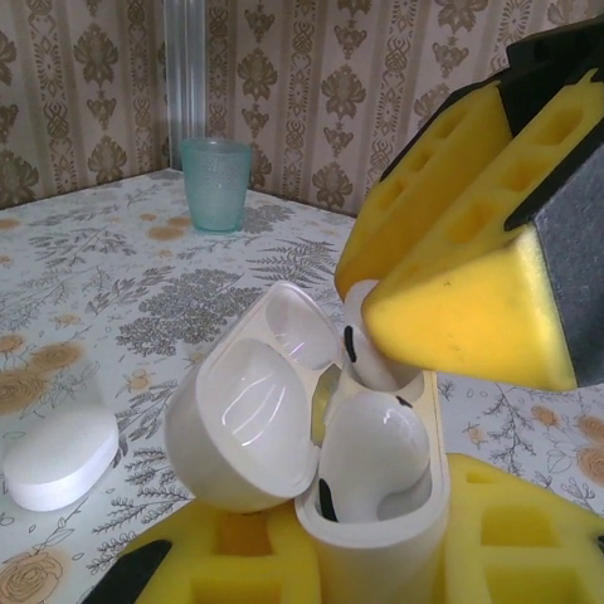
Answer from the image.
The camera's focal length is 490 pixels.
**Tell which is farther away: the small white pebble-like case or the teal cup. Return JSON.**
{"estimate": "teal cup"}

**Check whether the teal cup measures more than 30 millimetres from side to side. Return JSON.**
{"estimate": true}

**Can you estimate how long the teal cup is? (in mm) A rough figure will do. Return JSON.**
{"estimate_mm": 113}

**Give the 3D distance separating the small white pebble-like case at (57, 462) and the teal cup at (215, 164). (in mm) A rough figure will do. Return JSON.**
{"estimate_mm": 374}

